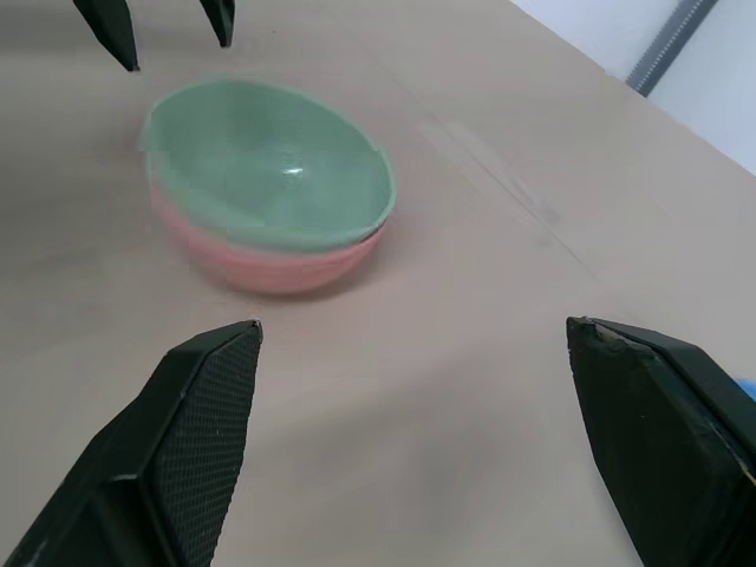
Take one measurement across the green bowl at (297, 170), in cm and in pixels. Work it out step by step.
Physical size ~ 13.6 cm
Endpoints: (146, 145), (394, 187)
Apparent size = sqrt((394 - 146)**2 + (187 - 145)**2) = 252 px
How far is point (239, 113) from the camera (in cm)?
29.2
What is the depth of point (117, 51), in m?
0.211
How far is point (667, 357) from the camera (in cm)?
7.2
